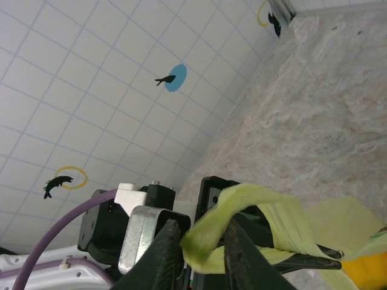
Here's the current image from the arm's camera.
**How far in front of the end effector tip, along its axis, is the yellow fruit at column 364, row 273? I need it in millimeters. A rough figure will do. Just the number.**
148

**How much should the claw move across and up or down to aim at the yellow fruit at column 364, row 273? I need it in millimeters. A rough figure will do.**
right by 232, then down by 231

